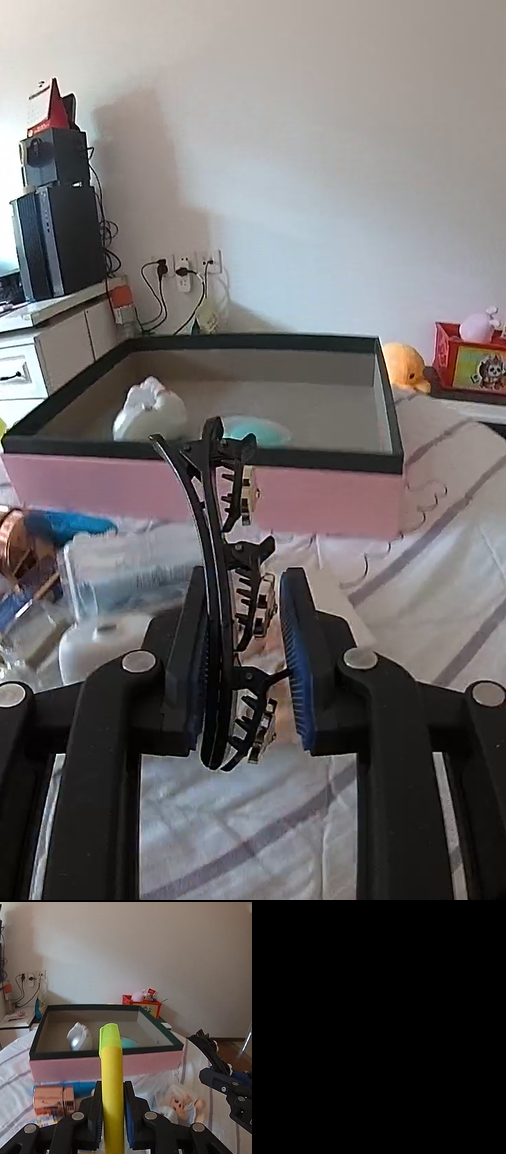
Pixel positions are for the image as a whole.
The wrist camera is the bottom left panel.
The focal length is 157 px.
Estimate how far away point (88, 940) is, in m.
1.116
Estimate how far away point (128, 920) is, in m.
1.080
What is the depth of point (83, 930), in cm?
105.8
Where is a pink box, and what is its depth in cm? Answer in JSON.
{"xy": [77, 1069], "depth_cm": 24.5}
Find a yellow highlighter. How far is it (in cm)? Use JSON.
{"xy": [112, 1081], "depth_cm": 9.2}
